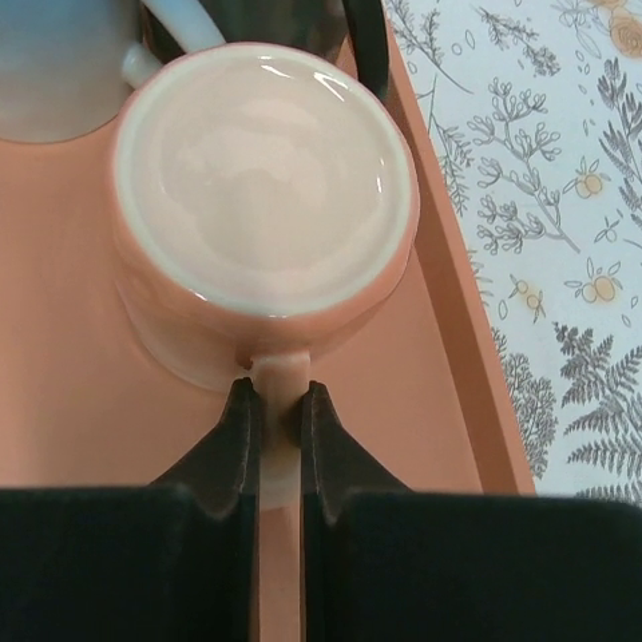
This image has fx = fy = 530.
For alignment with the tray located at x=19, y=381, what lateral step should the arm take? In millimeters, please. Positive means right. -96
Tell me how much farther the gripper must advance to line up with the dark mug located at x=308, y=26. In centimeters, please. 9.8
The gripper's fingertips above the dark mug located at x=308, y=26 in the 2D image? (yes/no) No.
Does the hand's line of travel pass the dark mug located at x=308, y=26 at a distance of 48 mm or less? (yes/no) No.
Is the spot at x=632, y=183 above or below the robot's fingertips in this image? Above.
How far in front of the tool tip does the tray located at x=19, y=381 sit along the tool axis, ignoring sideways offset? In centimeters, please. 2.4
